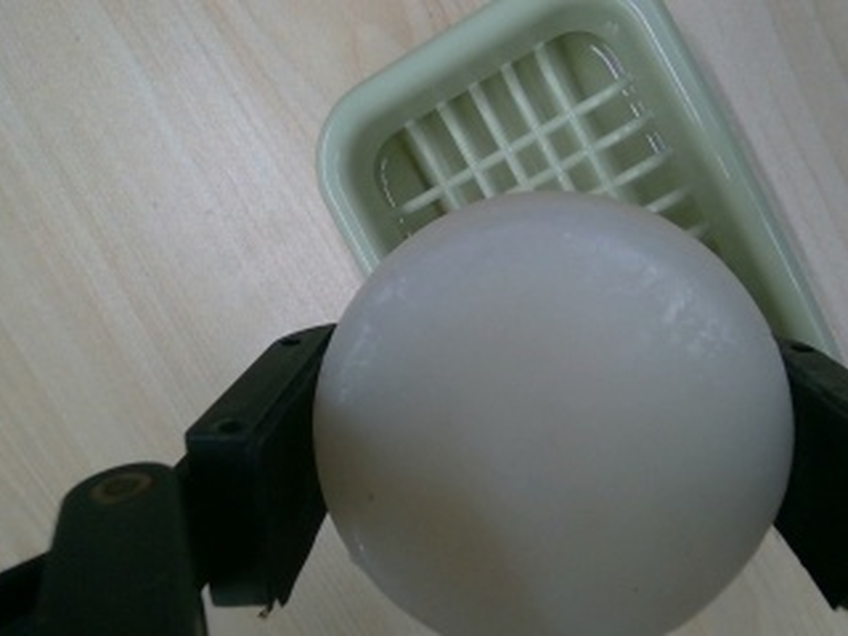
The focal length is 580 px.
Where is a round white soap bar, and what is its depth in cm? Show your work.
Pixel: (555, 404)
Edge pixels: (316, 414), (791, 414)
Size in pixels = 791 - 316 = 475 px
Actual size ~ 6.4 cm
Depth = focal length * actual size / size in pixels = 580 * 6.4 / 475 = 7.8 cm
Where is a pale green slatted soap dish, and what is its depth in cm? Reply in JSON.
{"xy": [552, 99], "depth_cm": 13.8}
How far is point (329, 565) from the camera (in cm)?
17.7
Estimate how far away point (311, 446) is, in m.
0.082
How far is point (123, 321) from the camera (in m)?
0.173
